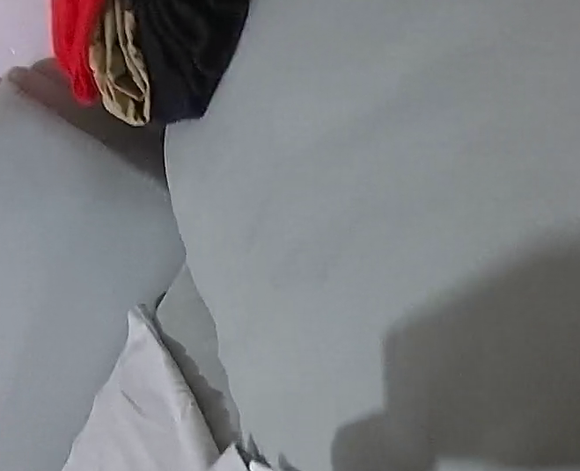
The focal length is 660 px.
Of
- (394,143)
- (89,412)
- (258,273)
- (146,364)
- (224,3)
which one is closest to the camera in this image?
(394,143)

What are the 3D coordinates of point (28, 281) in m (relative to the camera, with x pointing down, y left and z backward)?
(0.034, 0.239, -0.572)

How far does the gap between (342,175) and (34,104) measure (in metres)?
0.43

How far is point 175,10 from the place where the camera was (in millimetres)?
391

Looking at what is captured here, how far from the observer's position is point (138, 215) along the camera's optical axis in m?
0.55

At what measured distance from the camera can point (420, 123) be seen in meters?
0.18

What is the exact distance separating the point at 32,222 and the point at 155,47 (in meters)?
0.23

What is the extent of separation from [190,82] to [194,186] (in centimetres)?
7.2

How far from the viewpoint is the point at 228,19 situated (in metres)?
0.38

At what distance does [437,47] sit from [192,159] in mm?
266

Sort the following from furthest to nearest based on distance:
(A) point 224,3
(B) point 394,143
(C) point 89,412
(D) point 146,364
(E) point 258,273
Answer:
(C) point 89,412 → (D) point 146,364 → (A) point 224,3 → (E) point 258,273 → (B) point 394,143

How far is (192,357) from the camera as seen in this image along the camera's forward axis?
438mm

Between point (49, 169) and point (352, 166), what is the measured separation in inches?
16.47

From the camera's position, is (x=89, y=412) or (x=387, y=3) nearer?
(x=387, y=3)

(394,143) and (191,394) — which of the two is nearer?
(394,143)

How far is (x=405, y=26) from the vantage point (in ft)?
0.67

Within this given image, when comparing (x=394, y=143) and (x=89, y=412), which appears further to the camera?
(x=89, y=412)

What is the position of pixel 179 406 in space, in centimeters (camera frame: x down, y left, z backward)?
(10.5, 7.0, -39.8)

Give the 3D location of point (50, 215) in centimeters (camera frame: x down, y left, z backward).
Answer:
(-2.4, 21.1, -56.0)

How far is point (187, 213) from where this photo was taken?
0.44 m

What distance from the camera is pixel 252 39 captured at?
358mm

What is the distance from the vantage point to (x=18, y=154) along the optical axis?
0.56m

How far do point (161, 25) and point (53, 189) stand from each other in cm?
21.7
